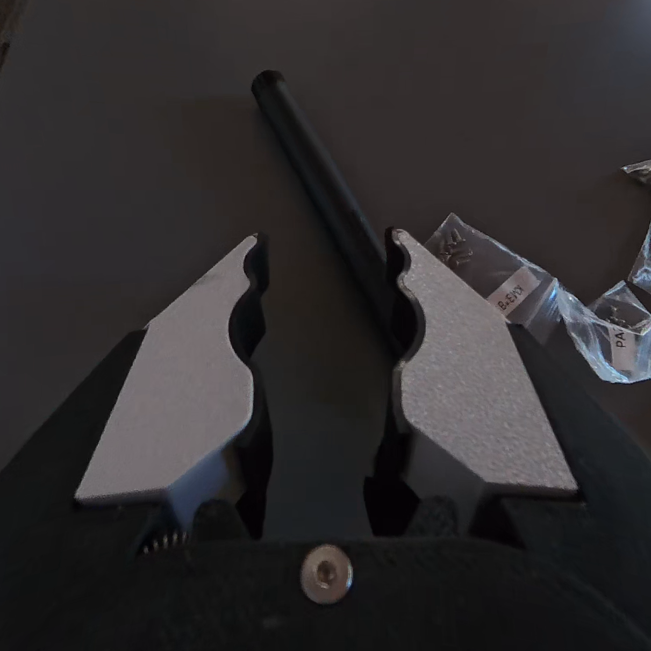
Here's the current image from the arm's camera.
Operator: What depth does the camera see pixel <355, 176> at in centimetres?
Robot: 19.0 cm
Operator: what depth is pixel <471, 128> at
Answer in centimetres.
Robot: 20.6 cm
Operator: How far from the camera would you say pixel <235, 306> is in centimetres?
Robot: 10.0 cm
